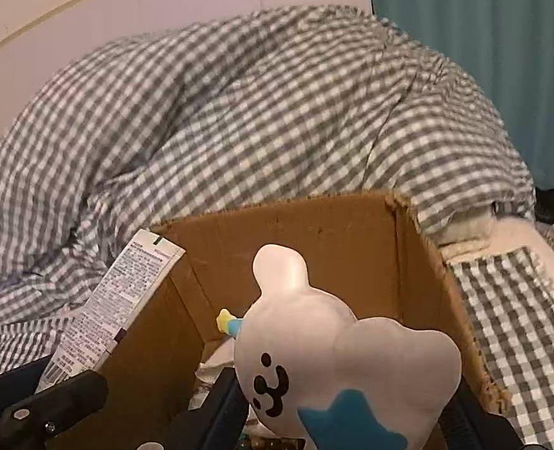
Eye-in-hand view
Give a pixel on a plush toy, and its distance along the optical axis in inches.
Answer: x=343, y=376, 3.1 inches
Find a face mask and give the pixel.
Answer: not in frame
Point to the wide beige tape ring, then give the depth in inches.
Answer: wide beige tape ring not found
